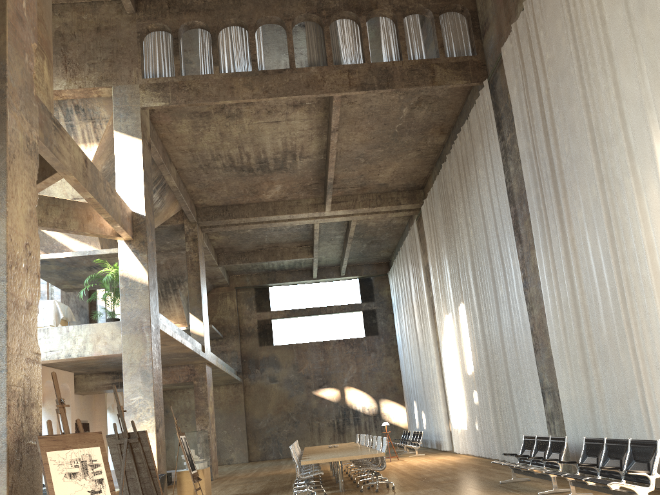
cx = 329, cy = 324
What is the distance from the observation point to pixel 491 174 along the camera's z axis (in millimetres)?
13045

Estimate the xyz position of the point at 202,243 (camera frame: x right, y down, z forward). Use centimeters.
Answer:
(-464, -293, 2056)

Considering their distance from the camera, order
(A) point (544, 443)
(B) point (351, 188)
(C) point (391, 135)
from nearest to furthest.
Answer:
(A) point (544, 443) < (C) point (391, 135) < (B) point (351, 188)

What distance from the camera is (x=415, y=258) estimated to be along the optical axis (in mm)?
21918

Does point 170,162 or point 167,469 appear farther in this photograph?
point 167,469

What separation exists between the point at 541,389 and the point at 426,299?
9.37 metres

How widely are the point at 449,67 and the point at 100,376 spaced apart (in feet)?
46.3

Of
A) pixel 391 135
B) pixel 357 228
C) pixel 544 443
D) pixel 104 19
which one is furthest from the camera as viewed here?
pixel 357 228

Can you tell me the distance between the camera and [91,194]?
979cm

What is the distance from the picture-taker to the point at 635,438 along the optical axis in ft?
27.2

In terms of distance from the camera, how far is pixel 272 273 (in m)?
29.1

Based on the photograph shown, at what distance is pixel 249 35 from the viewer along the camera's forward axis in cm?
1312

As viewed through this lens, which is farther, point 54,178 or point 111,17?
point 111,17

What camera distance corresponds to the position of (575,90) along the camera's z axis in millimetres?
8975

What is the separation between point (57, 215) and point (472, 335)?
10544 mm

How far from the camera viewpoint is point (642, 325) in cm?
779

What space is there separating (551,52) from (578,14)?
95cm

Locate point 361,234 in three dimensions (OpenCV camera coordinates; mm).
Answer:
(1386, -3902, 24607)

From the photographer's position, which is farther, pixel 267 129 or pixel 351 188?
pixel 351 188

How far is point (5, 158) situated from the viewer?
203 inches

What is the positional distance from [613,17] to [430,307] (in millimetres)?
13412

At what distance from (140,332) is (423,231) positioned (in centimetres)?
1246

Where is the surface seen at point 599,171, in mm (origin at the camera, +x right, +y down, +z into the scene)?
(4053, -2294, 8531)
